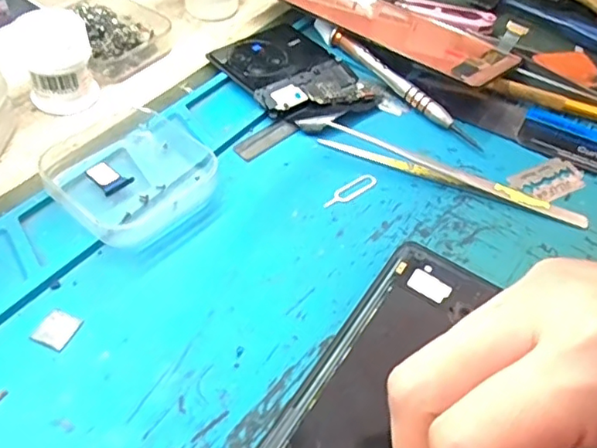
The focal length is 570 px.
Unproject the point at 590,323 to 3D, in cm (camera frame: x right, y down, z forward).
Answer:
(7.0, 2.4, 13.7)

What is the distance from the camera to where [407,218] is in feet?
0.873

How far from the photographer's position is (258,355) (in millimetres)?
215

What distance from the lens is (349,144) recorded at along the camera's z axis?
11.57 inches

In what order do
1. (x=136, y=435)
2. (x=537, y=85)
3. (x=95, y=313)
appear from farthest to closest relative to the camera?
(x=537, y=85), (x=95, y=313), (x=136, y=435)

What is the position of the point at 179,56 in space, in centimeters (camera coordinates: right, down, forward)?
(-7.1, -10.1, 34.4)

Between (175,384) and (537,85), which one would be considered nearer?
(175,384)

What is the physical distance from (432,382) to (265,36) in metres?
0.250

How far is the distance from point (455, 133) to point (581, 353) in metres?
0.191

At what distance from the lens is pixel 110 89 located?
31.9 cm

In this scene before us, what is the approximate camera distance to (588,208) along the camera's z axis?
279 mm

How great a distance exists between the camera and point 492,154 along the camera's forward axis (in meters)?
0.301

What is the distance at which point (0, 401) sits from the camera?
0.638 ft

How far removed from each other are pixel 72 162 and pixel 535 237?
22.2 centimetres

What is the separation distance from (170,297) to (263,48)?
0.176 metres

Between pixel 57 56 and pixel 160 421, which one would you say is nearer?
pixel 160 421

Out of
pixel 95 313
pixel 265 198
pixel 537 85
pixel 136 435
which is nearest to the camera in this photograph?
pixel 136 435

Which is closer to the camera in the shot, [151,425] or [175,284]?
[151,425]

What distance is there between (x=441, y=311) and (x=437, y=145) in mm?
110

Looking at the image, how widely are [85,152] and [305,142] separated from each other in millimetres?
109

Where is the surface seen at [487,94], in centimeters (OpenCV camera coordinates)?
(11.1, -7.6, 33.5)

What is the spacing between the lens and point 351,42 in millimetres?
338

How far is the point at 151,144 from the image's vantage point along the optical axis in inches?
10.91
